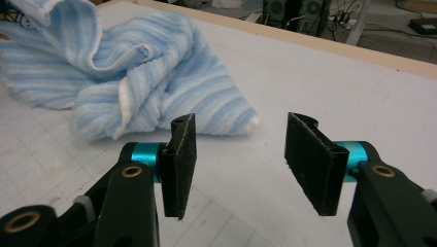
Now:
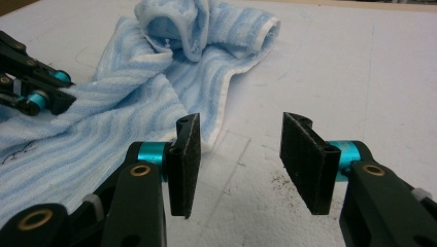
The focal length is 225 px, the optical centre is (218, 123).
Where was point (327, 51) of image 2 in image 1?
[410, 147]
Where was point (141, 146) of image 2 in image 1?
on the gripper
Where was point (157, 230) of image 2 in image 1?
on the gripper
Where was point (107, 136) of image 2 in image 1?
hidden
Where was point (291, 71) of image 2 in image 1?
hidden
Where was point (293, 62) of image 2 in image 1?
hidden
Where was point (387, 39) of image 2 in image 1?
out of view
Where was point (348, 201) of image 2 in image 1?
on the gripper
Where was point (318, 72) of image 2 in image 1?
hidden
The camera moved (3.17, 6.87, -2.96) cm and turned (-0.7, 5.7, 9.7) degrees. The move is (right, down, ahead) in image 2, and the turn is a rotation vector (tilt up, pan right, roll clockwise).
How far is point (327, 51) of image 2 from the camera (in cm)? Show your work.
In image 1: (410, 147)
Lens distortion: small
Corrected for the turn = (410, 147) rotated by (0.7, -5.7, -9.7) degrees = (375, 114)
Parallax in y = 114 - 51 = 63 px
Pixels from centre = 114 - 123 = -9 px
Depth = (focal length * move down - pixels from centre * move ahead) / parallax = (225 * 6.87 - (-9) * (-2.96)) / 63 = (1545.75 - 26.64) / 63 = 1519.11 / 63 = 24.1 cm
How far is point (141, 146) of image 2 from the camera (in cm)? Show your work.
In image 1: it moves with the camera, so can't triangulate
Depth by eye ≈ 8.3 cm
